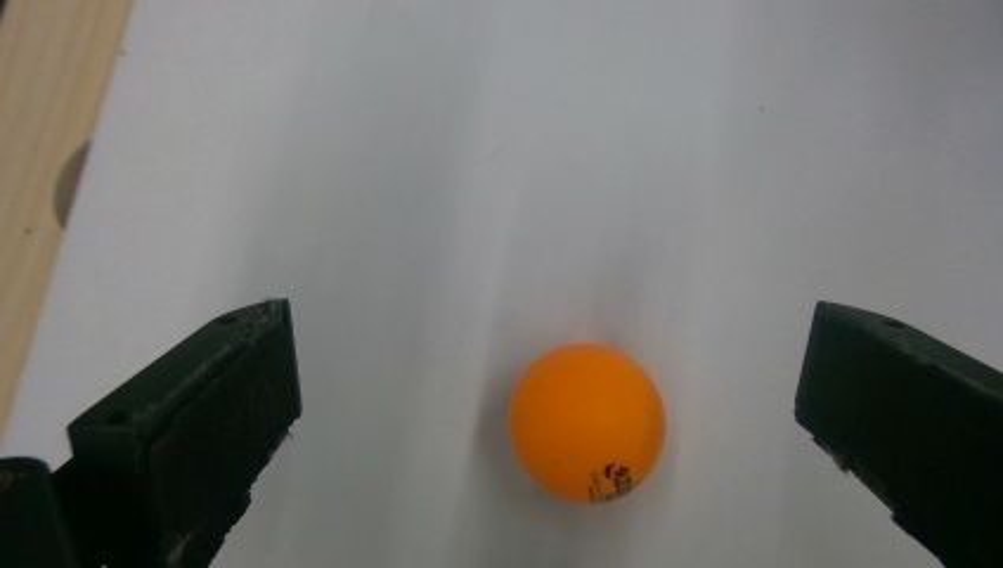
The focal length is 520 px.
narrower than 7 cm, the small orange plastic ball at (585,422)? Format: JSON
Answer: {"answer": true}
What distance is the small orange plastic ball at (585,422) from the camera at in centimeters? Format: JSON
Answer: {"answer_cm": 11.9}
